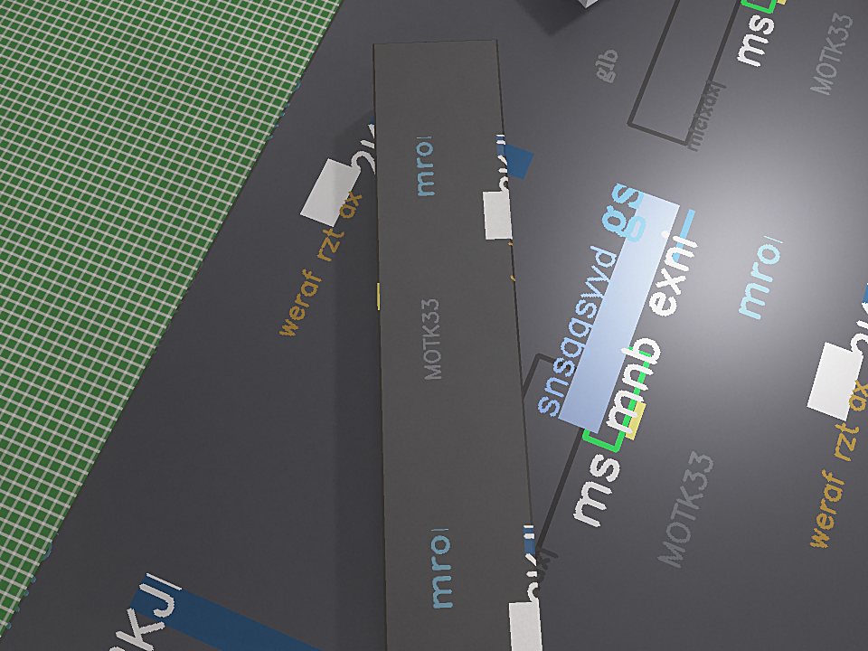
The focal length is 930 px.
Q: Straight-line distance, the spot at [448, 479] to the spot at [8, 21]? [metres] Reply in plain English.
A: Straight-line distance, the spot at [448, 479] to the spot at [8, 21]: 1.28 meters.
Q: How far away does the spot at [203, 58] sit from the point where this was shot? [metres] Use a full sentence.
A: The camera is separated from the spot at [203, 58] by 1.29 meters.
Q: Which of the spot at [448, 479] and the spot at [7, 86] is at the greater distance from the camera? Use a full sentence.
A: Of the spot at [448, 479] and the spot at [7, 86], the more distant from the viewpoint is the spot at [7, 86].
